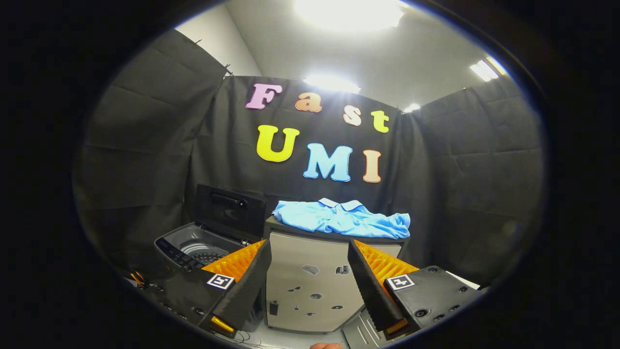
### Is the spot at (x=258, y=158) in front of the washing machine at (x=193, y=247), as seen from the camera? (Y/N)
N

